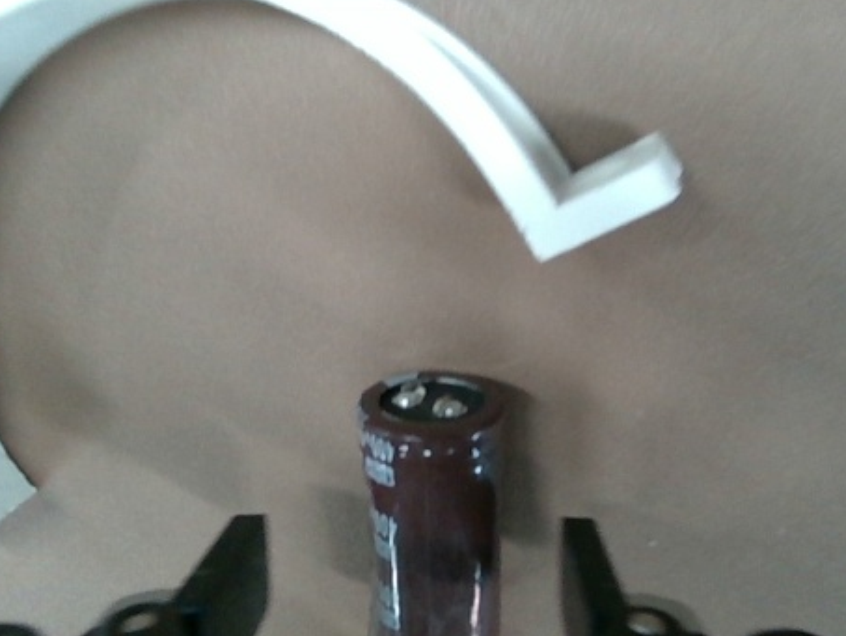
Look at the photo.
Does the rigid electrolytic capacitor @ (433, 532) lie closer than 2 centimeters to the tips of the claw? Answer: No
